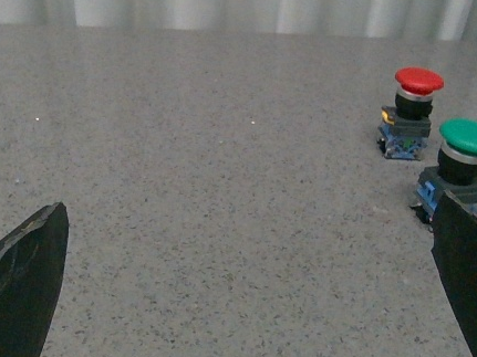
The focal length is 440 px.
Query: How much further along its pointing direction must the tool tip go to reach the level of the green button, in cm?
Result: 16.1 cm.
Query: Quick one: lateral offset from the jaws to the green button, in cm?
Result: Right: 16.3 cm.
